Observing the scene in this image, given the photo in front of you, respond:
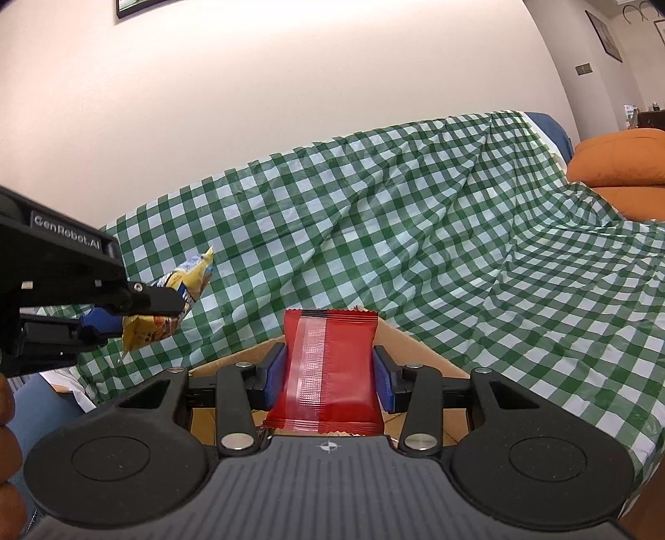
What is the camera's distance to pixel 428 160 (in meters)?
0.785

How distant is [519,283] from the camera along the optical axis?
59.7 centimetres

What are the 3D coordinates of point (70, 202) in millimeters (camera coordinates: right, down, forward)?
(-769, -224, 658)

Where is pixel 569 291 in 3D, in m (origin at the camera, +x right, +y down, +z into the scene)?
(0.476, 0.026, 0.481)

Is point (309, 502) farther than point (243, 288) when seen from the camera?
No

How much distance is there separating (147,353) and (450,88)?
1.257 meters

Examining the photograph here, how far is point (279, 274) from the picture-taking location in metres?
0.666

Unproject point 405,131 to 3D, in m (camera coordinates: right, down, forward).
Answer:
(0.217, -0.421, 0.798)

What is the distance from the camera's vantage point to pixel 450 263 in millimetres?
722

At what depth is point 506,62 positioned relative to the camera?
1021 mm

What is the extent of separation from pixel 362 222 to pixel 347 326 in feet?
2.004

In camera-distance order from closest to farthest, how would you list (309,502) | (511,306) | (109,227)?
(309,502)
(511,306)
(109,227)

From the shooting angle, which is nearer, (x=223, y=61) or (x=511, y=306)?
(x=511, y=306)

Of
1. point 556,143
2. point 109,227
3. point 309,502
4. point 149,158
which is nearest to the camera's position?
point 309,502

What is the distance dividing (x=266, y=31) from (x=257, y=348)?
3.162 ft

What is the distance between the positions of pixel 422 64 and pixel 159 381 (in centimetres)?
120.3

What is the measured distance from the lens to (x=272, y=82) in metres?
0.771

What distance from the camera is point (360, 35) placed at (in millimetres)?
828

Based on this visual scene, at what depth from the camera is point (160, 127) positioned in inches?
27.83

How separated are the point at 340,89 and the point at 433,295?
66.0cm

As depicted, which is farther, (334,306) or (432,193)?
(432,193)

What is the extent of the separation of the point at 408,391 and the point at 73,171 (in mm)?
1033

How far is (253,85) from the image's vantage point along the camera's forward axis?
2.493 feet
